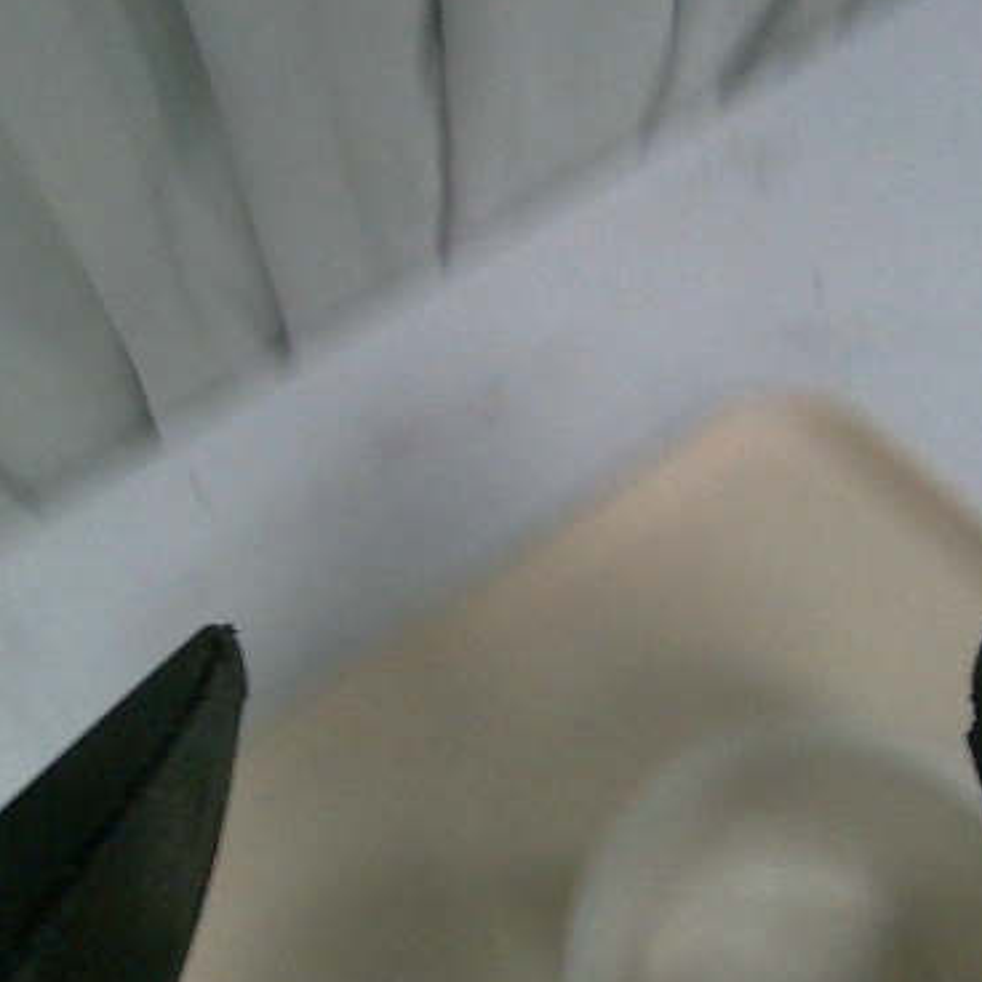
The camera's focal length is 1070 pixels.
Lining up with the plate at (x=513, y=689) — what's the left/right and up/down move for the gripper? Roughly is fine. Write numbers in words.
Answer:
zero centimetres left / fifteen centimetres down
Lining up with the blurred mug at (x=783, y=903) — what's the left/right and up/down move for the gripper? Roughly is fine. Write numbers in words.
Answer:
six centimetres right / sixteen centimetres down
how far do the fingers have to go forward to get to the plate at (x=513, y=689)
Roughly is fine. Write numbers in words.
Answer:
fifteen centimetres
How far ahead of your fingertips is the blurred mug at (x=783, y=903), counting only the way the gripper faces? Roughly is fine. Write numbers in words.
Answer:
eight centimetres
